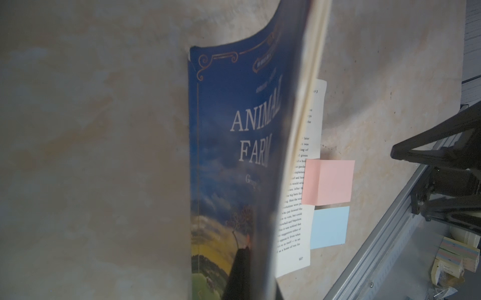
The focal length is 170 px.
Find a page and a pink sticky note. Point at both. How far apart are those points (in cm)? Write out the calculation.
Page: at (293, 259), depth ≈ 20.9 cm
Pink sticky note: at (328, 175), depth ≈ 19.9 cm
Gap in the image plane ≈ 10.7 cm
Depth gap = 20.9 - 19.9 = 1.0 cm
Total distance = √(gap in the image plane² + depth gap²) = √(10.7² + 1.0²) = 10.7 cm
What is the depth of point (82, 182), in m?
0.106
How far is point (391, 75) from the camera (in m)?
0.267
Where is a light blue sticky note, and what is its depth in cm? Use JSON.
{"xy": [329, 222], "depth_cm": 22.8}
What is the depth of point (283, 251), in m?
0.198
